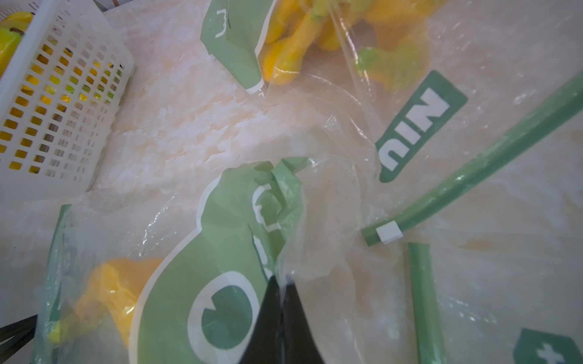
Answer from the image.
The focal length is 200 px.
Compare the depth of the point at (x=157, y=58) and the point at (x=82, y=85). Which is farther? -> The point at (x=157, y=58)
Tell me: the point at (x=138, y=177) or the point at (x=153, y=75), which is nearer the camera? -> The point at (x=138, y=177)
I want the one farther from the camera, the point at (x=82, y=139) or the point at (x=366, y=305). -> The point at (x=82, y=139)
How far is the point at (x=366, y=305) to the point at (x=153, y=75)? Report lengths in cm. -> 34.5 cm
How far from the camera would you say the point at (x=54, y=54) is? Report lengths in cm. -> 19.8 cm
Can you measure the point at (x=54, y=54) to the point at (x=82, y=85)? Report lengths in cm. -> 3.3 cm
